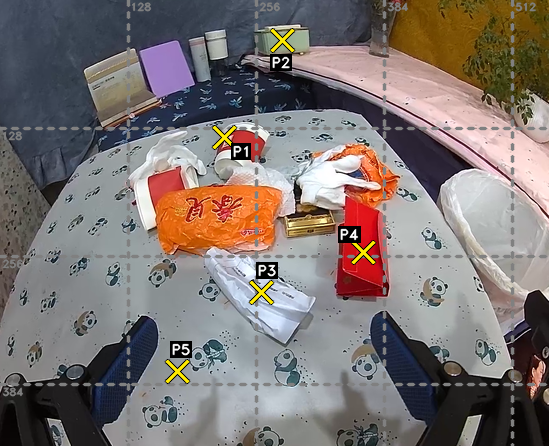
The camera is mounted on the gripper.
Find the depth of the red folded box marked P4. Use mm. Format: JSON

{"value_mm": 224}

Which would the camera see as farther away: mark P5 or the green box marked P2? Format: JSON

{"value": "green box marked P2"}

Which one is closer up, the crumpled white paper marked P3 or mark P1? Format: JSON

{"value": "crumpled white paper marked P3"}

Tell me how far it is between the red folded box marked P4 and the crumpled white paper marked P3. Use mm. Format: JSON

{"value_mm": 97}

